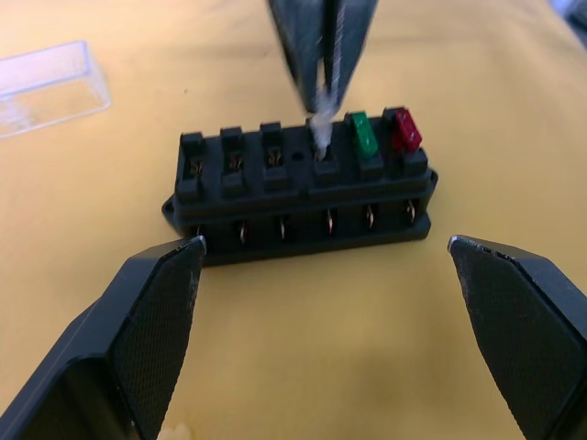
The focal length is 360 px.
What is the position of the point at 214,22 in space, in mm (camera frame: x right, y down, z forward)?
(-51, -133, 245)

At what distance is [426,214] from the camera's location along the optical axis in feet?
0.434

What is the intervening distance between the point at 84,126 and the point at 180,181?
101 mm

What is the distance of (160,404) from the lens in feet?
0.230

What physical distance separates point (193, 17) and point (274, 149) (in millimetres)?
177

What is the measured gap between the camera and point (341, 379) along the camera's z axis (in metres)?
0.107

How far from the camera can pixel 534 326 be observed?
0.217 feet

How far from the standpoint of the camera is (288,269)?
13.3 cm

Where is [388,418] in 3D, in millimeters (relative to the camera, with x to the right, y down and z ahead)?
(28, 55, 97)

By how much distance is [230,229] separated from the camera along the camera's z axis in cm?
12.7

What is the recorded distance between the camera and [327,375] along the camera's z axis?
0.109 m

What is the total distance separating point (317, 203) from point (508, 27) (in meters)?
0.192

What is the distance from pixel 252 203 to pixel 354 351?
2.28 inches

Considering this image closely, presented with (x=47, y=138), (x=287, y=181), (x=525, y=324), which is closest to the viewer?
(x=525, y=324)

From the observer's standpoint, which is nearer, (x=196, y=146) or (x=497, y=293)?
(x=497, y=293)

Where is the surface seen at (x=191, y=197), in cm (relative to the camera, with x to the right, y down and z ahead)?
(-3.2, -0.7, 11.9)

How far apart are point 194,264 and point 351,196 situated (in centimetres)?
5.8

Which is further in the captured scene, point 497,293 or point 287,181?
point 287,181

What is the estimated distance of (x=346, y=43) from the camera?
100 mm

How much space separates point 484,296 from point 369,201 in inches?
1.98

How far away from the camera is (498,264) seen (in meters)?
0.078

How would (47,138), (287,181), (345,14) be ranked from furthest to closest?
(47,138) > (287,181) > (345,14)

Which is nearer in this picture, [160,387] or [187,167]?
[160,387]
